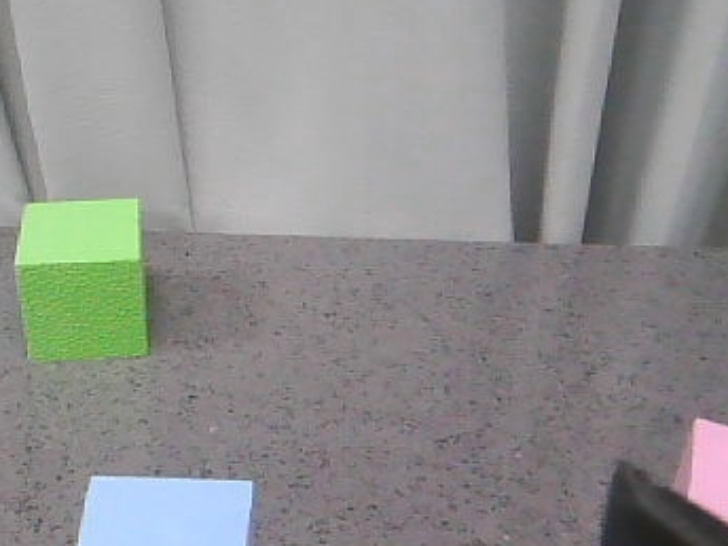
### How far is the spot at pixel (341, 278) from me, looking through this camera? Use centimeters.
Approximately 60.6 cm

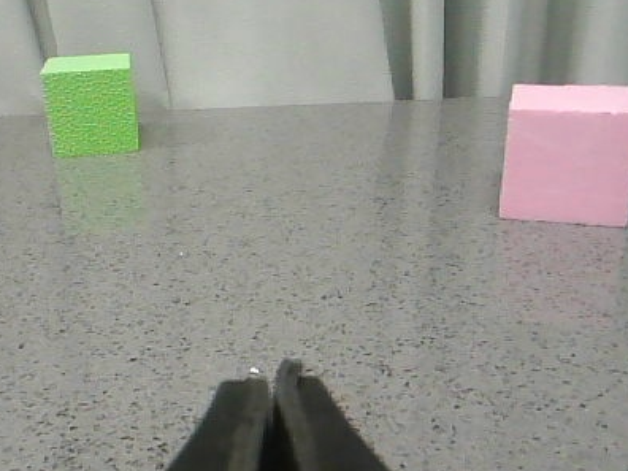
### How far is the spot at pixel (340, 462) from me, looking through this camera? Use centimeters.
Approximately 9.0 cm

